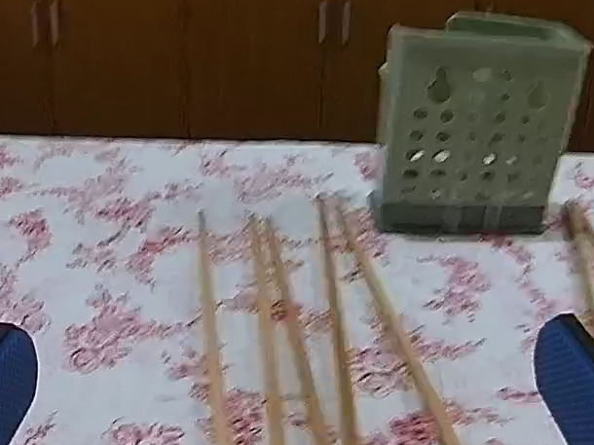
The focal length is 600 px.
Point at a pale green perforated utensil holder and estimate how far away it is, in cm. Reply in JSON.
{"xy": [480, 97], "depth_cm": 36.4}
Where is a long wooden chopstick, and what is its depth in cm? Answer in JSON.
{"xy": [258, 260], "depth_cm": 36.8}
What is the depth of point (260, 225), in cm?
40.8
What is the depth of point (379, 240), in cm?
39.7
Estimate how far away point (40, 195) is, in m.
0.43
